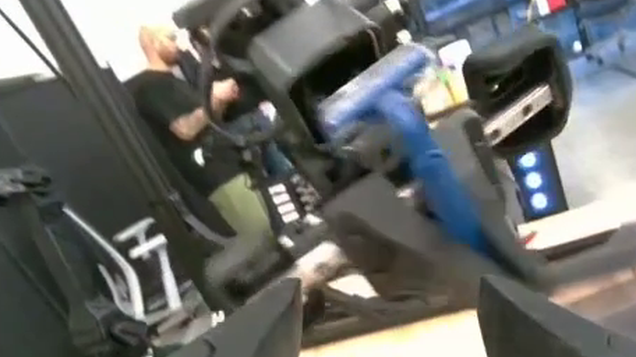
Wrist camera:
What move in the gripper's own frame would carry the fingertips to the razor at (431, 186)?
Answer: right 1.6 cm, up 1.2 cm, forward 6.0 cm
